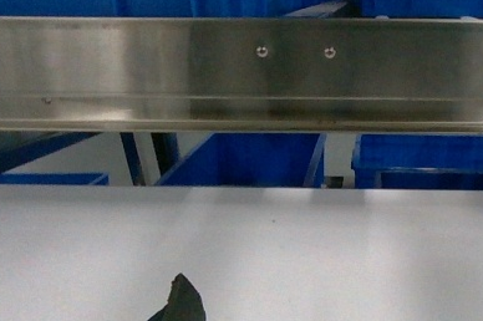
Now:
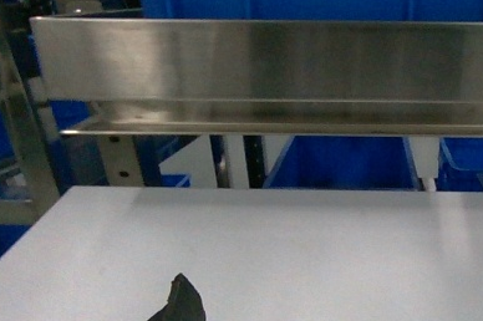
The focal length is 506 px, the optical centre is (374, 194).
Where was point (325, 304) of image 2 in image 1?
[10, 290]
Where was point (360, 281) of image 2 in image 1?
[61, 270]
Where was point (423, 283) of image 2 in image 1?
[120, 271]
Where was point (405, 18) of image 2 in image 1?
[109, 14]
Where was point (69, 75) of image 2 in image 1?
out of view
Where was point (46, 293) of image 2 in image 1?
out of view
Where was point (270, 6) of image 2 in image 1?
out of view
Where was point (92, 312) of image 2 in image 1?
out of view
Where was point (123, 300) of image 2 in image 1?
out of view
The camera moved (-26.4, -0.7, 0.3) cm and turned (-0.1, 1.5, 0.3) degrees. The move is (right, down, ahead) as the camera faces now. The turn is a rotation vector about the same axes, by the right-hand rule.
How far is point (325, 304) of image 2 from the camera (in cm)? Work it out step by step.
Same point in image 1: (10, 290)
Lens distortion: too large to triangulate
Depth ≈ 38.9 cm
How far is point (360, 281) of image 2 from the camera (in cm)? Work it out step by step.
Same point in image 1: (61, 270)
Lens distortion: small
Without the rotation = (61, 270) rotated by (0.1, -1.5, -0.3) degrees = (43, 272)
Parallax in x = 43 − 360 = -317 px
Pixels from centre = 43 − 374 = -331 px
Depth = (focal length × move right − pixels from centre × move ahead) ÷ parallax = (506 × (-26.4) − (-331) × 0.3) ÷ (-317) = (-13358.4 − (-99.3)) ÷ (-317) = -13259.1 ÷ (-317) = 41.8 cm
